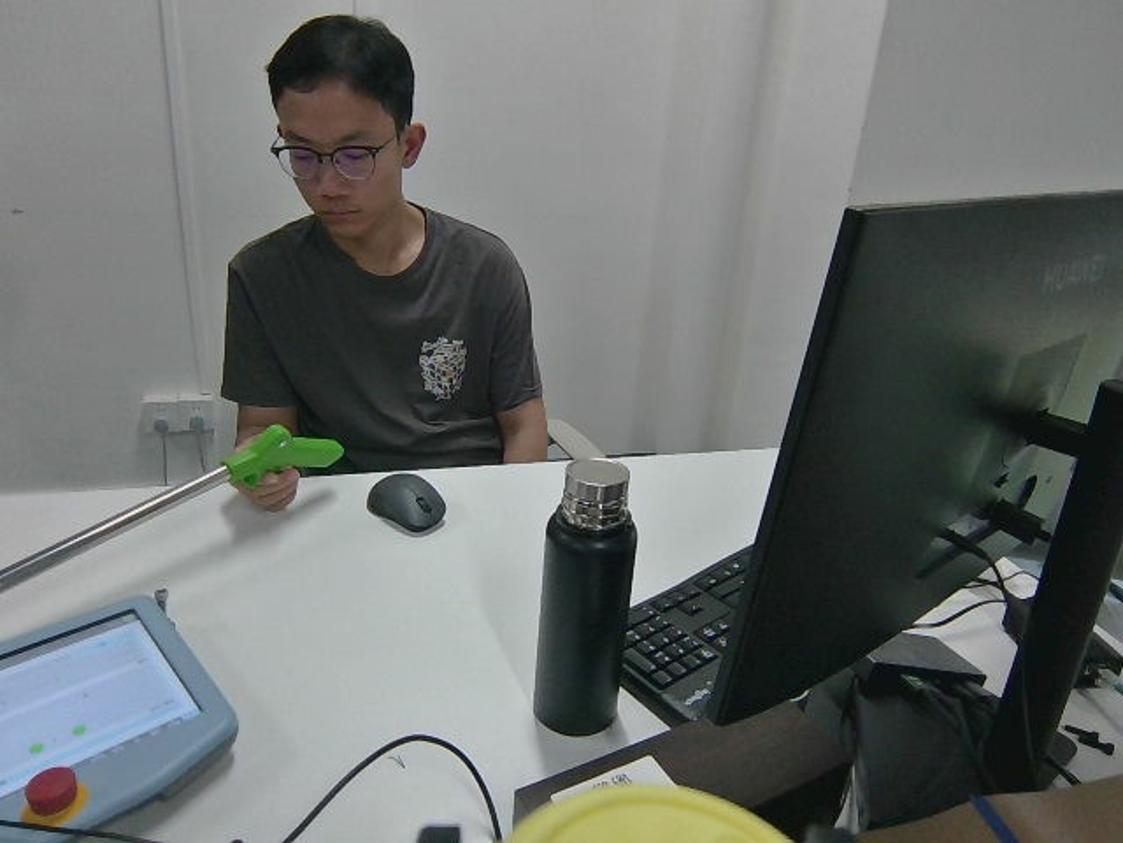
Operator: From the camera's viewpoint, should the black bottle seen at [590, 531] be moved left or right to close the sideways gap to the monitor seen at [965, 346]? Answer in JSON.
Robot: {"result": "right"}
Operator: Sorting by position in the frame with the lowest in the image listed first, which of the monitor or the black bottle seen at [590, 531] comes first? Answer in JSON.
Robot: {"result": "the black bottle"}
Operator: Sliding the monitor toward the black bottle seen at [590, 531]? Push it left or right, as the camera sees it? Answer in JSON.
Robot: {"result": "left"}
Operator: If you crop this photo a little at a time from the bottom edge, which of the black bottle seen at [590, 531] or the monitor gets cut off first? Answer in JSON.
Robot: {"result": "the black bottle"}
